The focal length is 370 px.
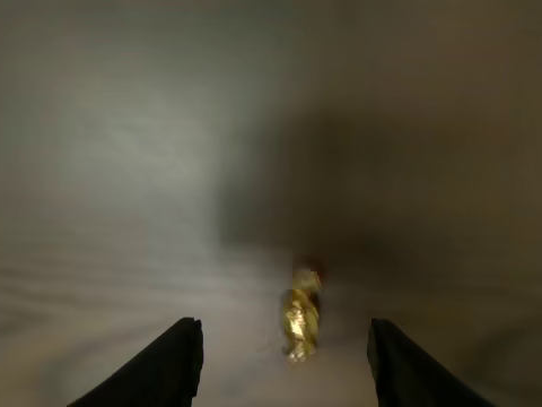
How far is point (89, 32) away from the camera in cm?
18.1

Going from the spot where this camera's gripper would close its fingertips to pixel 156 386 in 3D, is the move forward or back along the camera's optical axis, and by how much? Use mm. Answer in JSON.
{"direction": "back", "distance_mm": 33}

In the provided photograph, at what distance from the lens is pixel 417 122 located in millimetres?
184

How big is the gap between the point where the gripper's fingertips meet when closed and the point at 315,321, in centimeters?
9.6

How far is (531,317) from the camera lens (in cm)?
19.5

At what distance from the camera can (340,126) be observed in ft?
0.61

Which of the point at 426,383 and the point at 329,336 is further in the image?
the point at 329,336

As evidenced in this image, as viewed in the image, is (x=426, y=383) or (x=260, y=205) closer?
(x=426, y=383)

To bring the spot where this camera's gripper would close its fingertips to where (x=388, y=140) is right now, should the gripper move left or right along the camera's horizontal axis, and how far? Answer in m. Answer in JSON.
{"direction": "right", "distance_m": 0.054}

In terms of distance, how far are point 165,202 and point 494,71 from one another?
179mm

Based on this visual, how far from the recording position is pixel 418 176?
188 millimetres

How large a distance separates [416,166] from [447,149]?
0.02 m

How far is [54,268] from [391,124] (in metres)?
0.19

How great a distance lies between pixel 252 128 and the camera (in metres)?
0.19

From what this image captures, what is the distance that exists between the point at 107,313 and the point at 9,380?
0.06 m

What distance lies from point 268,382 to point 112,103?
166 mm

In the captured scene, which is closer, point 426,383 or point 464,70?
point 426,383

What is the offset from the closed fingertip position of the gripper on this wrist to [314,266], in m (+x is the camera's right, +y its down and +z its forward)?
(0.017, 0.001, 0.094)

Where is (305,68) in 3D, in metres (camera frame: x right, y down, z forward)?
(0.017, -0.067, 0.182)

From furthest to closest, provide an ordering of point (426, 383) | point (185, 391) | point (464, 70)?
point (464, 70)
point (185, 391)
point (426, 383)

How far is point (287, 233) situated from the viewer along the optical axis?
19.1 centimetres

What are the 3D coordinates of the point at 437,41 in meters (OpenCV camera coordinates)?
(0.083, -0.081, 0.180)

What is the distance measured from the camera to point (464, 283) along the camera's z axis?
193mm

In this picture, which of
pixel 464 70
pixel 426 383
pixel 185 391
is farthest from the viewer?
pixel 464 70

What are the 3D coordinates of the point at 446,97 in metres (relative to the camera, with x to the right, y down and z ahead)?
(0.089, -0.054, 0.183)

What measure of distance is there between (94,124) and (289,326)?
0.14m

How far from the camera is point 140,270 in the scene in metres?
0.19
